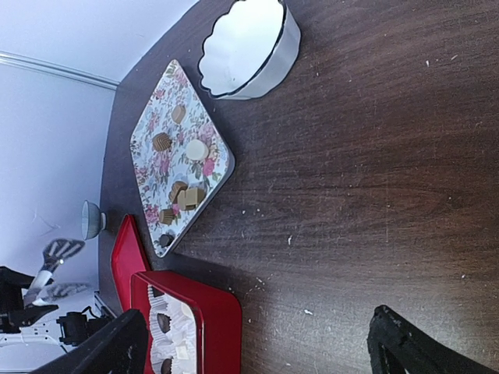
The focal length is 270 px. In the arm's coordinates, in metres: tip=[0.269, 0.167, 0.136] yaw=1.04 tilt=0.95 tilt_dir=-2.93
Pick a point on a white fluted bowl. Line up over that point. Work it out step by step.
White fluted bowl: at (249, 44)
Going straight down, the gripper lands at: (371, 281)
Gap right in the picture ≈ -0.106 m
Gap up in the picture ≈ 0.276 m
Picture right, in the arm's axes = (cos(yaw), sin(yaw)) = (cos(1.04), sin(1.04)) = (0.506, 0.862)
Picture up, in the arm's axes = (-sin(yaw), cos(yaw)) = (-0.862, 0.506)
Move = gap right × picture right + gap up × picture up = -0.106 × (0.506, 0.862) + 0.276 × (-0.862, 0.506) = (-0.292, 0.048) m
Target = tip + move = (0.269, 0.167) + (-0.292, 0.048) = (-0.023, 0.215) m
Distance to move = √((-0.292)² + 0.048²) = 0.296 m
Lined up already (within 0.02 m)? 0.296 ≥ 0.02, so no
